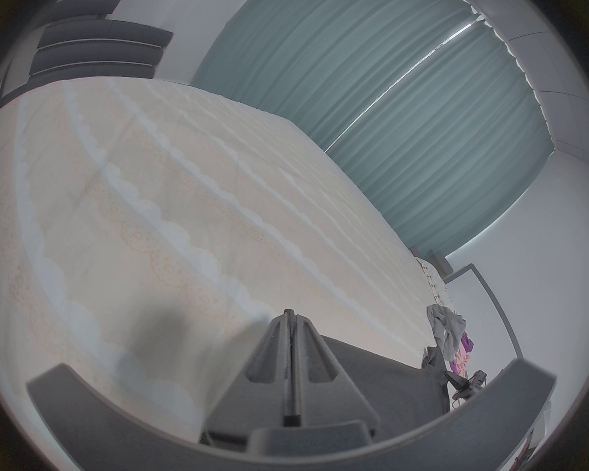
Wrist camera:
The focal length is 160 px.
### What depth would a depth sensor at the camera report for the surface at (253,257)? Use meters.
about 0.141 metres

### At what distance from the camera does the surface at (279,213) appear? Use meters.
about 0.211 metres

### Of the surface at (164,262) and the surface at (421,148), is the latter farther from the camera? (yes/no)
yes

